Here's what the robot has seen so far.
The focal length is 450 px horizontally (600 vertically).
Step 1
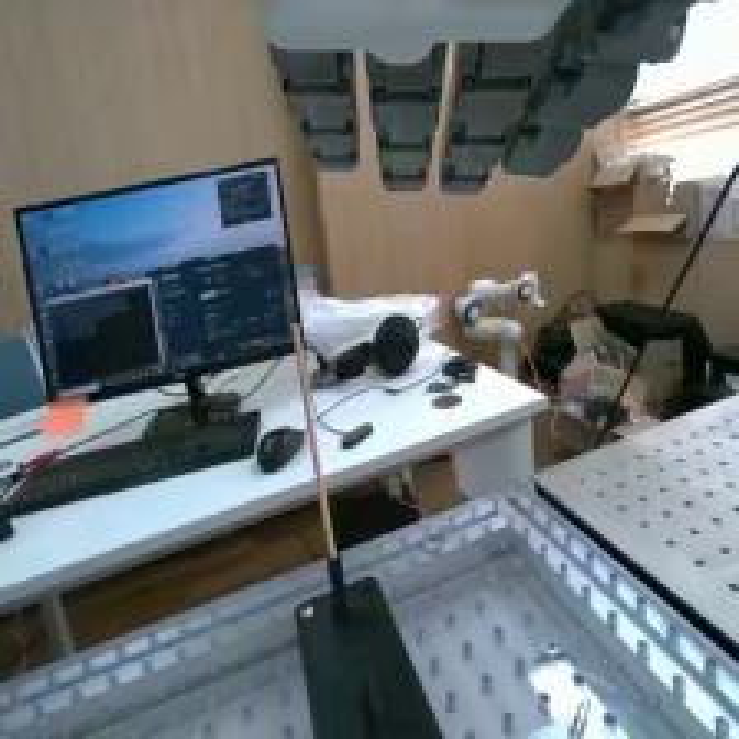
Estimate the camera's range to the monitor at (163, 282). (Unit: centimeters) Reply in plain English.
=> The monitor at (163, 282) is at a depth of 97.4 cm.
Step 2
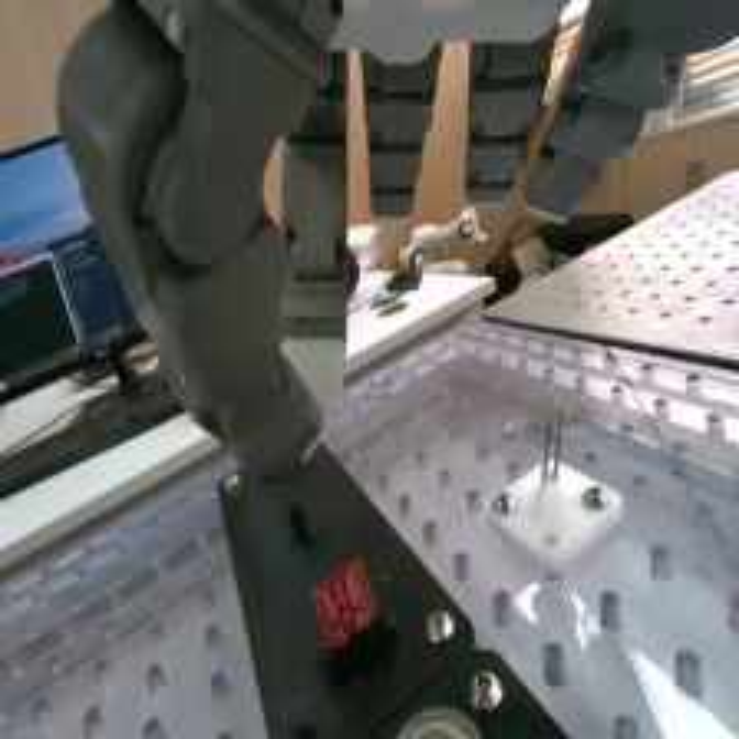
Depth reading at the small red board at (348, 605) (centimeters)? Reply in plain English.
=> The small red board at (348, 605) appears at a camera distance of 15.6 cm.
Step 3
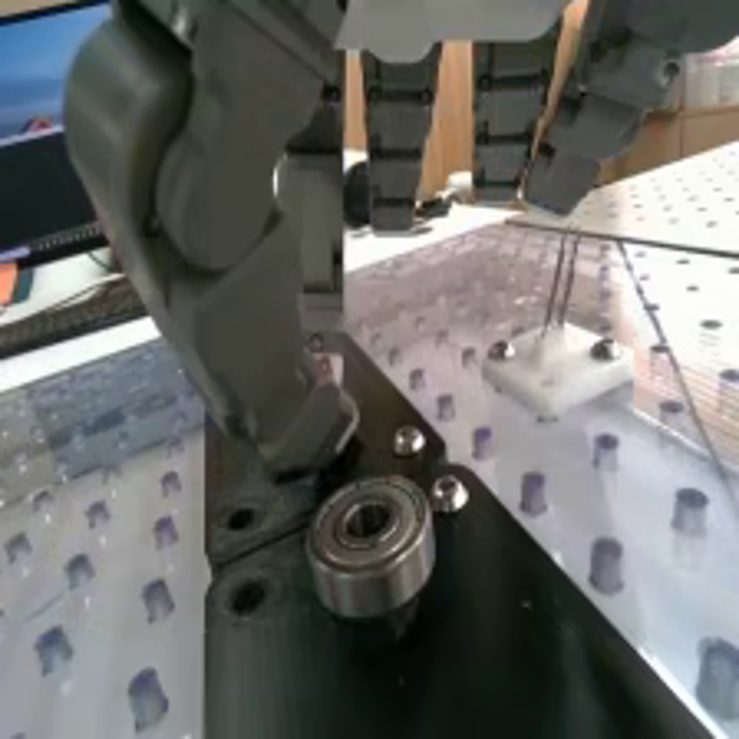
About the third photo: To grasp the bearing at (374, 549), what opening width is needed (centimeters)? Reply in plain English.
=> The bearing at (374, 549) is approximately 2.3 cm in width.
